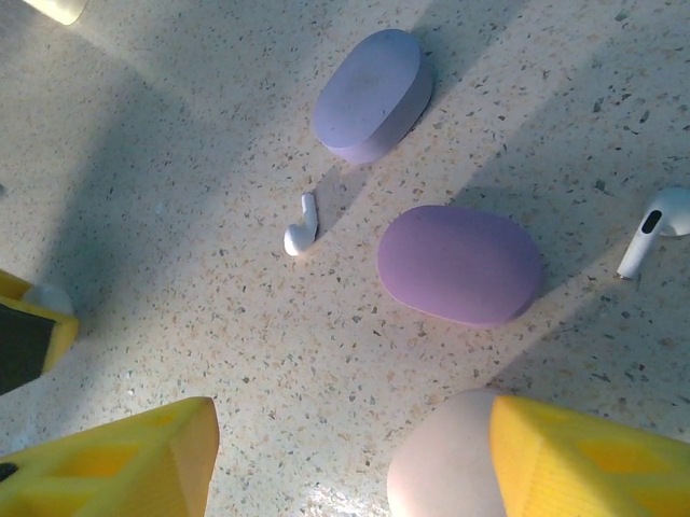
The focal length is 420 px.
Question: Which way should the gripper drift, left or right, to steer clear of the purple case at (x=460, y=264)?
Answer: left

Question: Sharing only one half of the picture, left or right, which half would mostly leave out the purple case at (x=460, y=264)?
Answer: left

